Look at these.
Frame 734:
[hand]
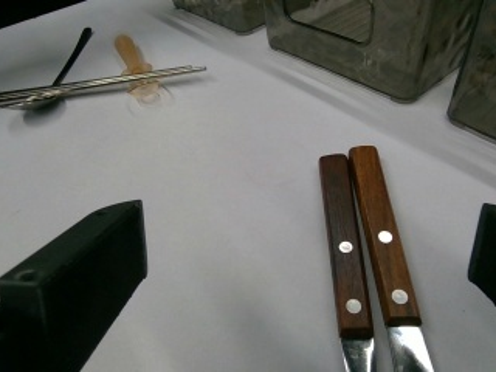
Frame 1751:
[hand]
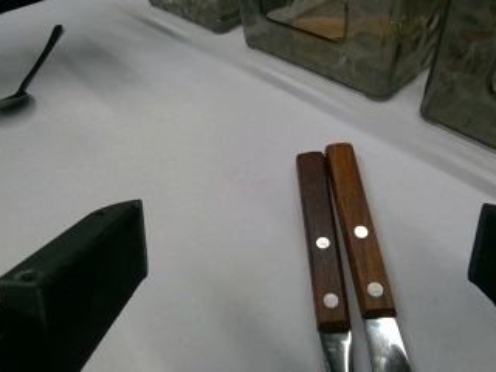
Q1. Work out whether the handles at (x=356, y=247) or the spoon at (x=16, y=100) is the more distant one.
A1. the spoon

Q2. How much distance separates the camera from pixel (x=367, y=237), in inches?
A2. 5.7 inches

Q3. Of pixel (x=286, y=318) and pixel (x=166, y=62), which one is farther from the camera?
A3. pixel (x=166, y=62)

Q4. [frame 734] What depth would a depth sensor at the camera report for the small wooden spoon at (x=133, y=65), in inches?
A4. 12.4 inches

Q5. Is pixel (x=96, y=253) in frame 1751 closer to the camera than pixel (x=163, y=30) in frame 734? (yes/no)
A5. yes

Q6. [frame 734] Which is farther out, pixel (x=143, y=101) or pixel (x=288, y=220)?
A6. pixel (x=143, y=101)

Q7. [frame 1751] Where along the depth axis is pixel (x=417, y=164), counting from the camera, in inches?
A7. 7.0 inches

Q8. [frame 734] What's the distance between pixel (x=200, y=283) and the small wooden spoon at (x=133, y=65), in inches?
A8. 9.2 inches

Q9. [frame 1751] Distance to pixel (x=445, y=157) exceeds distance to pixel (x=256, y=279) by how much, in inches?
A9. 1.1 inches

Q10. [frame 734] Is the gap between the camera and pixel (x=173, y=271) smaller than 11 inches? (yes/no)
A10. yes

